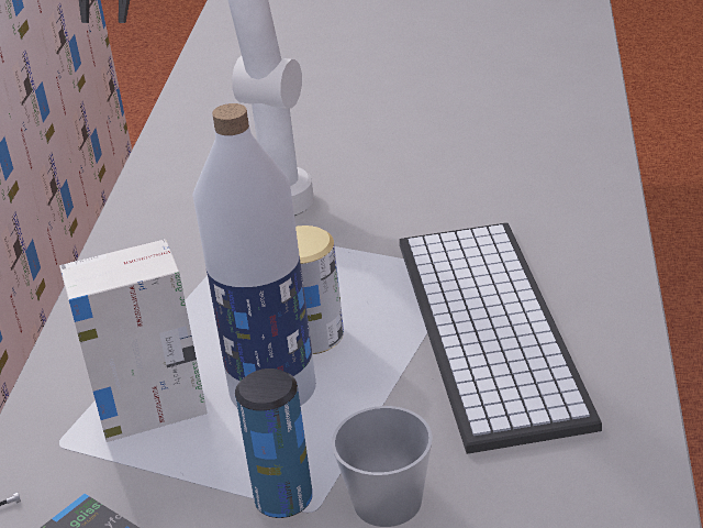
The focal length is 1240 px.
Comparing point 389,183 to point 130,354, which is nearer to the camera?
point 130,354

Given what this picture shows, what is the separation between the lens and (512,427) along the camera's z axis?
1152 mm

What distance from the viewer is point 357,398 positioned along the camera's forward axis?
4.020 feet

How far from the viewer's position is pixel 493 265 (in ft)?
4.48

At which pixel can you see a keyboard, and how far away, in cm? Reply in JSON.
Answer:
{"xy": [495, 340], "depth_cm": 126.0}

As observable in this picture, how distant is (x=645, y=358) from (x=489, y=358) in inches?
6.24

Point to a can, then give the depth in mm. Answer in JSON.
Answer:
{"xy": [275, 442], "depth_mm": 1046}

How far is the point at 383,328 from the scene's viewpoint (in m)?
1.32

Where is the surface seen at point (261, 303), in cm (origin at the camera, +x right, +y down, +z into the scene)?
(-8.2, 3.6, 113.9)

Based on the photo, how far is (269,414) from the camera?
1.03 meters

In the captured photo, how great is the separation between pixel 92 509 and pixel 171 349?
16.6 centimetres

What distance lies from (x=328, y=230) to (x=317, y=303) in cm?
24.8

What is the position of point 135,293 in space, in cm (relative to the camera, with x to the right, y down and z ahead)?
(-19.5, 2.6, 112.6)

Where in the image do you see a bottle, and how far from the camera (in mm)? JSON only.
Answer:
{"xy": [253, 256], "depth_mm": 1110}

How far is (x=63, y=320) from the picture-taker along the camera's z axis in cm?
137.8

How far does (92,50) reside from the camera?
7.737 feet

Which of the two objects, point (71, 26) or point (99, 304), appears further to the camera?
point (71, 26)

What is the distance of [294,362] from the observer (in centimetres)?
119.3

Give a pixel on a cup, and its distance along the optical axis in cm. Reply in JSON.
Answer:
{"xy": [383, 451], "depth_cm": 111.6}

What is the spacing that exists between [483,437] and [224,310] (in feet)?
0.88
